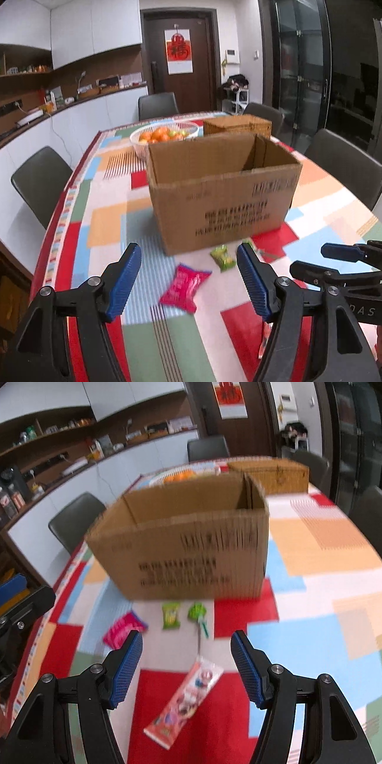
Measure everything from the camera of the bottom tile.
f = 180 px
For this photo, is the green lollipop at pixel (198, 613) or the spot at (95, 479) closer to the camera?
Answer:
the green lollipop at pixel (198, 613)
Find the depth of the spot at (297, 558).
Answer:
30.2 cm
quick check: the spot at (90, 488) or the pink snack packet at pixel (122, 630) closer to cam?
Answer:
the pink snack packet at pixel (122, 630)
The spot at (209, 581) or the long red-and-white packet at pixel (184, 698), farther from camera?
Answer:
the spot at (209, 581)
